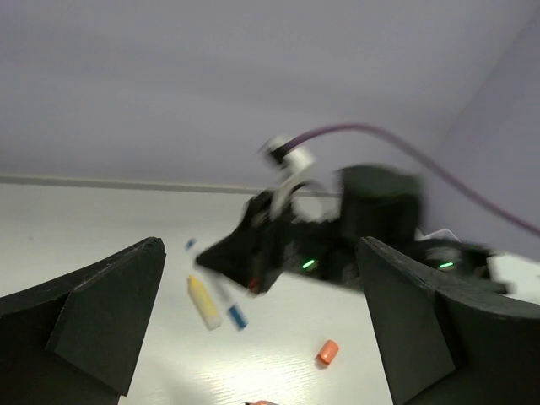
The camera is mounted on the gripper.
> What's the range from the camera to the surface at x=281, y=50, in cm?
63.8
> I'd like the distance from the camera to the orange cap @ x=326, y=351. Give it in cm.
53.7
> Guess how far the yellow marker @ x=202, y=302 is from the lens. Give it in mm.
533
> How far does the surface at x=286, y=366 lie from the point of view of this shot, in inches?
20.1
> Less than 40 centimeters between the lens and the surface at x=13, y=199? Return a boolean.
false
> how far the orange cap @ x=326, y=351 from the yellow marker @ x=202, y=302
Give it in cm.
21.7
